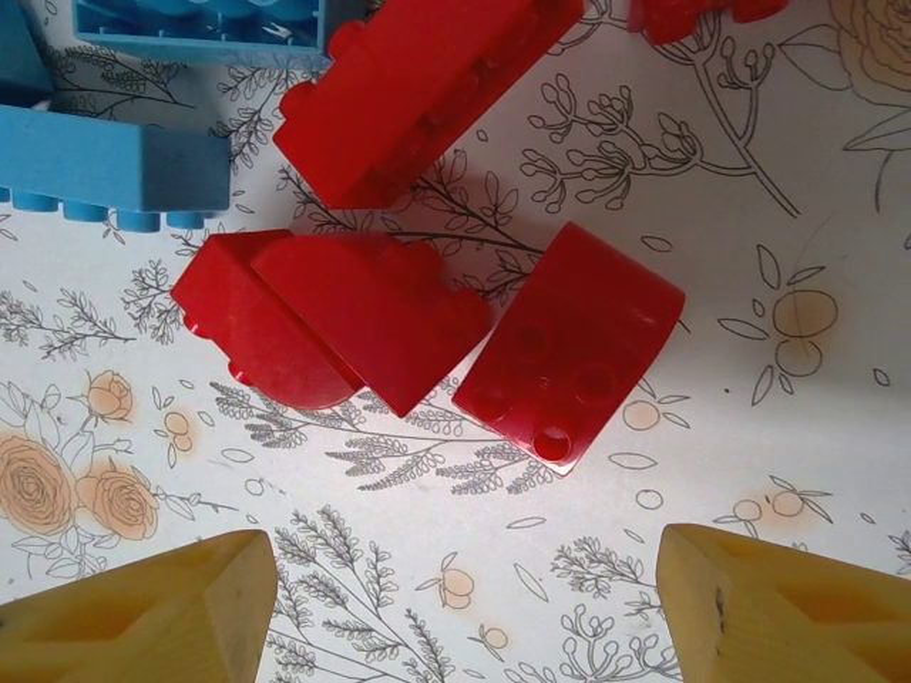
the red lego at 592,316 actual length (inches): 2
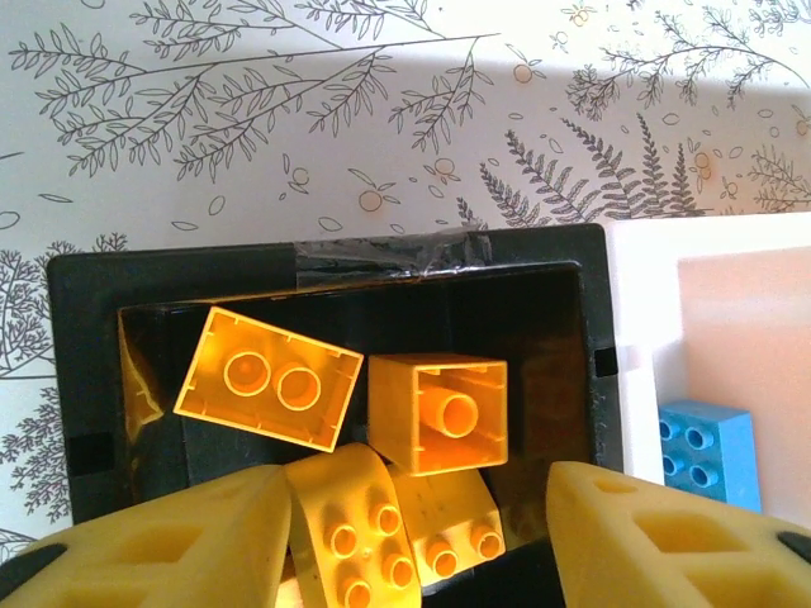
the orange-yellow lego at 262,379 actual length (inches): 2
